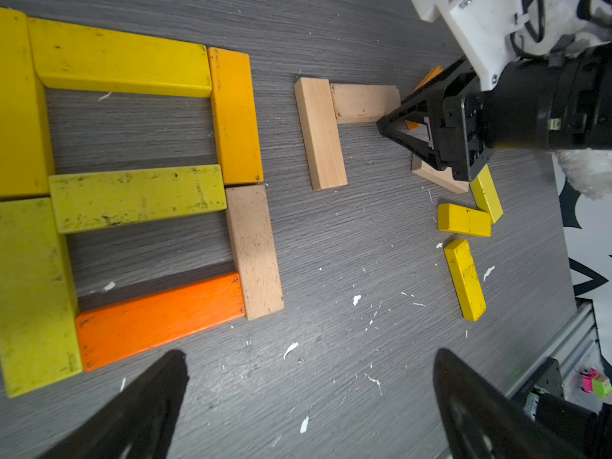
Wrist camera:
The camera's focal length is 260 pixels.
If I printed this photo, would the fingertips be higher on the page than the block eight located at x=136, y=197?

No.

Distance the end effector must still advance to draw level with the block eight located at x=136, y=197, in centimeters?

That'd be 8.1 cm.

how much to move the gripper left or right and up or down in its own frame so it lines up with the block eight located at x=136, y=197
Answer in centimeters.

You'd move 9.9 cm left and 3.1 cm up.

